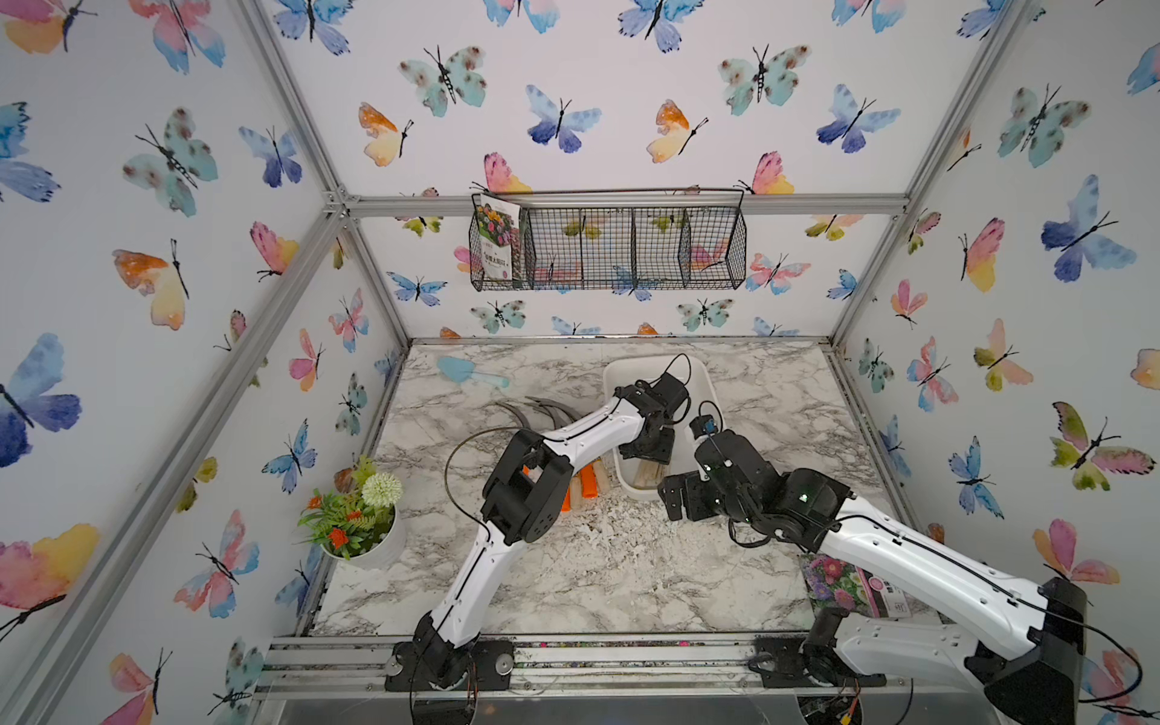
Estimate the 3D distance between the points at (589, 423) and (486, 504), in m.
0.177
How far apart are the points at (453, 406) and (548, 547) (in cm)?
42.4
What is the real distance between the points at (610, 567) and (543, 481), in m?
0.380
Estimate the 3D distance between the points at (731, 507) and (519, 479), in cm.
28.4
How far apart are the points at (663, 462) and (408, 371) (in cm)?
70.7
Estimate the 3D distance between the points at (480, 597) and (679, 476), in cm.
32.7
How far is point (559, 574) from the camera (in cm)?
85.1
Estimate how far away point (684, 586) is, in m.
0.839
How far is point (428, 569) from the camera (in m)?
0.859
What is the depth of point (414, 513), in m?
0.924
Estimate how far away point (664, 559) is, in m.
0.868
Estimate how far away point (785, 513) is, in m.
0.508
